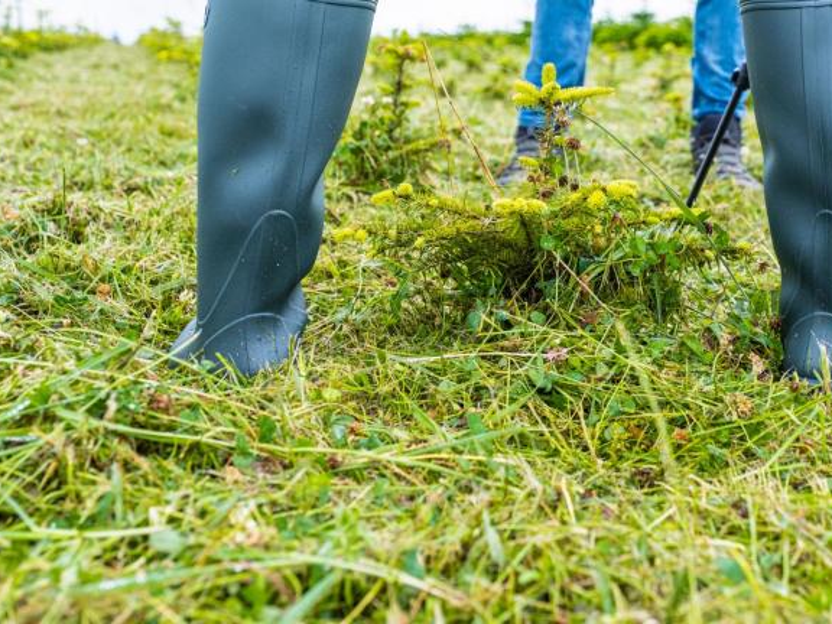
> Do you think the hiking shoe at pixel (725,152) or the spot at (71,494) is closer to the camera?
the spot at (71,494)
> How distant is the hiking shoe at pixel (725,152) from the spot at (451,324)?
0.95 metres
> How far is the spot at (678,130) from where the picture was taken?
2.46 metres
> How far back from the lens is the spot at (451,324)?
1.29 metres
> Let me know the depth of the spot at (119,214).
1.62 metres
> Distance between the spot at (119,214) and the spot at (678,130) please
1.21 metres
